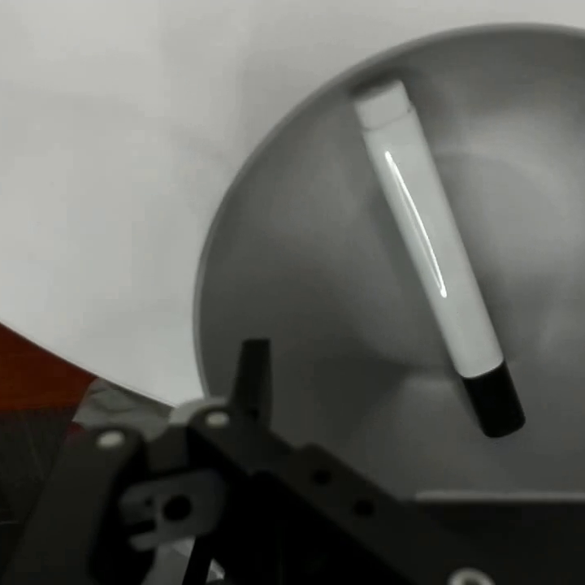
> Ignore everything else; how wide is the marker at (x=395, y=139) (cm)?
Approximately 1.5 cm.
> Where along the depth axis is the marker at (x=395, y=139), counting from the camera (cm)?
Approximately 15.7 cm.
